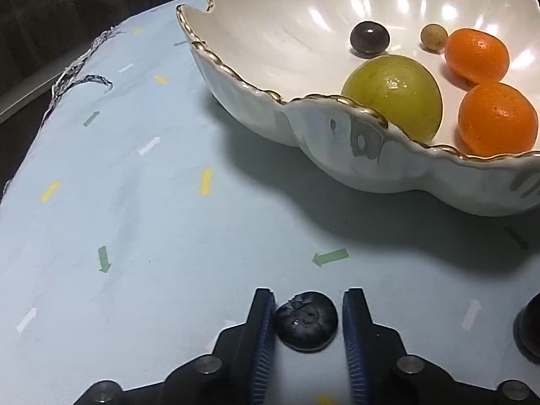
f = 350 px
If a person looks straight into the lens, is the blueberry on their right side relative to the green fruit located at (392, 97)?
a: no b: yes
b
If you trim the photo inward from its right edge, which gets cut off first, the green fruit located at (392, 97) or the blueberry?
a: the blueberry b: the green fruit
b
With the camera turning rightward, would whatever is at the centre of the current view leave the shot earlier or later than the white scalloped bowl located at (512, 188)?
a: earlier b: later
a
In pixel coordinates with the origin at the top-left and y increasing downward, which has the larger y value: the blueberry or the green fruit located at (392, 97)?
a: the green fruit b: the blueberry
b
